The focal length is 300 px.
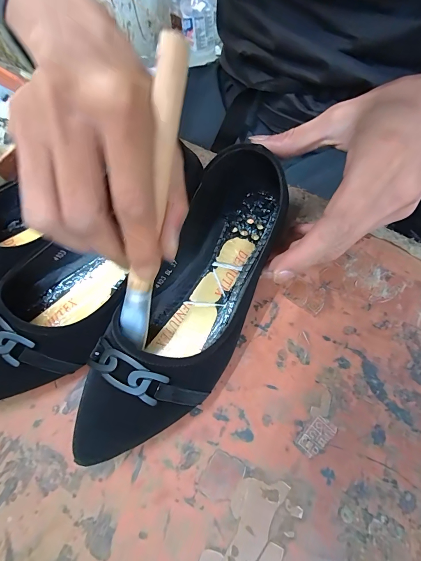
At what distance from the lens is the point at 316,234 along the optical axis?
0.534 feet

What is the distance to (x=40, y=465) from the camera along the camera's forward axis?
0.209m

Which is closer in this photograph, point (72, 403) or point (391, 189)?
point (391, 189)

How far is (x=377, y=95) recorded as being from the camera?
0.182 metres

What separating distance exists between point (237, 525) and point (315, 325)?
0.141 m

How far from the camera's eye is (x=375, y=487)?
183 millimetres

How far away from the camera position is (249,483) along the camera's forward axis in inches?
7.53

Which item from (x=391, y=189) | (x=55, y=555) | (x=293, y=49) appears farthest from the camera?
(x=293, y=49)

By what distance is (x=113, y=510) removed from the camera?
0.637 feet

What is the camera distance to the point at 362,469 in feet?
0.616

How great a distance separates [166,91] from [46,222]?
0.085m

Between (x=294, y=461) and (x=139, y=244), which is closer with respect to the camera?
(x=139, y=244)

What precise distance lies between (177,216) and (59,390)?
15.8 centimetres

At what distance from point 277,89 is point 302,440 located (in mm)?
345

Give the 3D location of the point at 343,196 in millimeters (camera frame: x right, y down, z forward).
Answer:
(72, -45, 159)

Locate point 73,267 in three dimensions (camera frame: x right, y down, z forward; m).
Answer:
(-0.113, -0.010, 0.257)

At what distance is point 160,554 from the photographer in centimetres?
18.3

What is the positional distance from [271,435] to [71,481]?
13.7cm

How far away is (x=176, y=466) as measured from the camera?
0.200 m

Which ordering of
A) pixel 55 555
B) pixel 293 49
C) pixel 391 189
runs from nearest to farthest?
1. pixel 391 189
2. pixel 55 555
3. pixel 293 49

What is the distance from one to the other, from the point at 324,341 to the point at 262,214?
0.117 m

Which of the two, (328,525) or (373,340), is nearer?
(328,525)

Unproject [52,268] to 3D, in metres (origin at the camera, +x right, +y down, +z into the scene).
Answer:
(-0.127, -0.010, 0.251)
